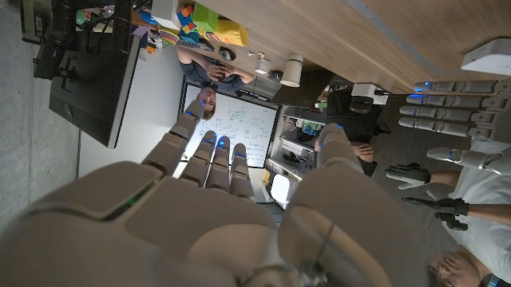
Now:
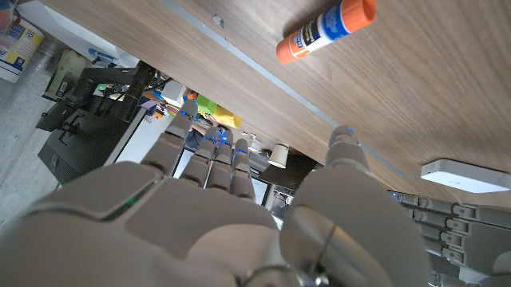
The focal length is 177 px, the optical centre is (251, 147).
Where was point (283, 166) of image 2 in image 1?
[297, 84]
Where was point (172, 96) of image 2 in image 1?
[165, 15]
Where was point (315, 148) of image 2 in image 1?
[336, 55]
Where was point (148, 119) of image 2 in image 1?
[143, 56]
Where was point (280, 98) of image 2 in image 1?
out of view
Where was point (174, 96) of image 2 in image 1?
[167, 14]
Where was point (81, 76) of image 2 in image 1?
[54, 4]
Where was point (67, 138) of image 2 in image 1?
[69, 85]
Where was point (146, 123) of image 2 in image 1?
[141, 61]
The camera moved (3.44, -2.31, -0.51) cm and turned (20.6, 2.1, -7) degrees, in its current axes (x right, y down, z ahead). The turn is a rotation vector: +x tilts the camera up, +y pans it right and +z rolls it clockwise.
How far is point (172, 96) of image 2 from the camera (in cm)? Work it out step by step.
Match in image 1: (165, 15)
Lens distortion: small, but non-square pixels can throw off triangulation
Depth ≈ 65.1 cm
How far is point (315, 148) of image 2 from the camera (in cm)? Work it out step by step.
Match in image 1: (336, 55)
Lens distortion: small, but non-square pixels can throw off triangulation
Depth ≈ 59.2 cm
